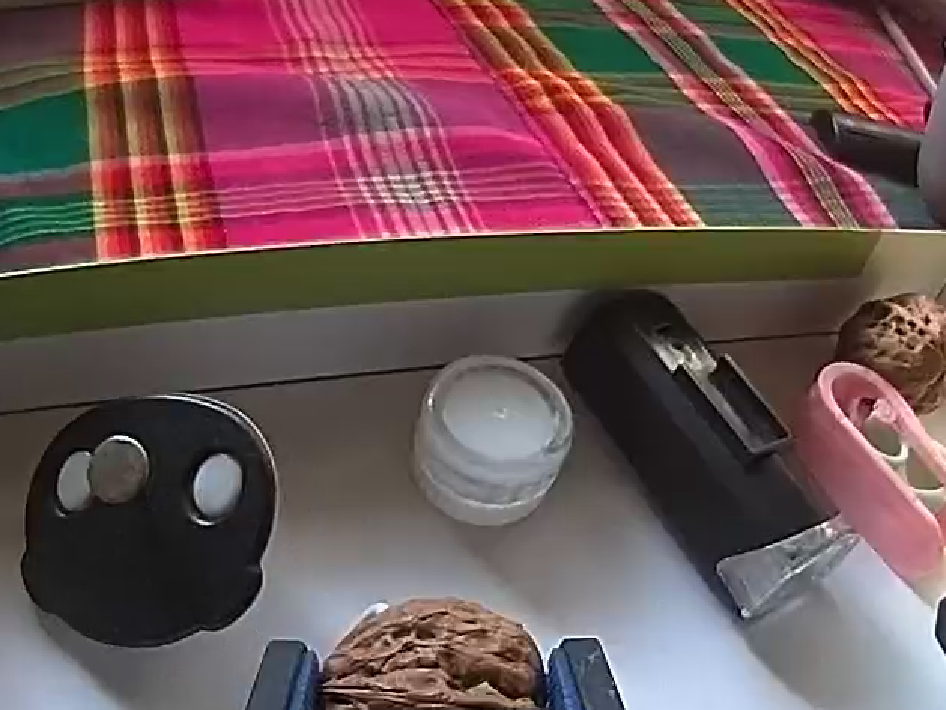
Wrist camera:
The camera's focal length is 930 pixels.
Query: Suppose the picture is rotated 270 degrees counterclockwise. Is the open tray @ (734, 704) then in the bottom or top half?
Result: Bottom
Query: Would cropping away the right half of this picture keep the pink clip in view?
Result: No
Query: With the gripper at the image centre, which of its sides is more likely to bump the pink clip, left or right?
Result: Right
